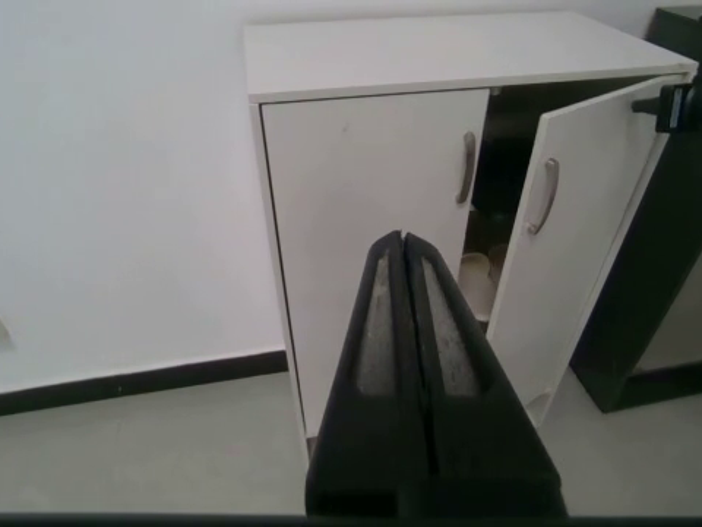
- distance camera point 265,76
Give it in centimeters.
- In camera coordinates, point 265,76 has a depth of 47.6 cm.
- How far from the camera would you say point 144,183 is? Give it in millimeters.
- The camera sees point 144,183 at a depth of 773 mm.
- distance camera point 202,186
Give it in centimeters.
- Seen from the camera, point 202,186 lies at a depth of 79.2 cm.
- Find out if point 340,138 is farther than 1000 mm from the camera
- No
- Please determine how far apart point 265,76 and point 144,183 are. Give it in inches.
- In the real scene, point 265,76 and point 144,183 are separated by 15.3 in, point to point.
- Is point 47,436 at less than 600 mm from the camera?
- No
